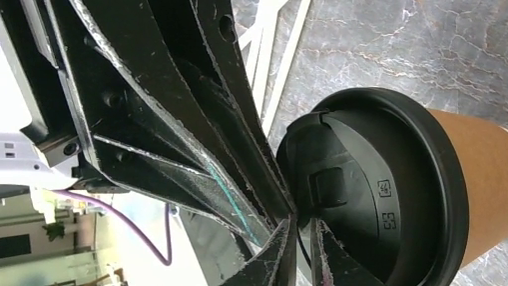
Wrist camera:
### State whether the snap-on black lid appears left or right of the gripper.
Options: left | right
right

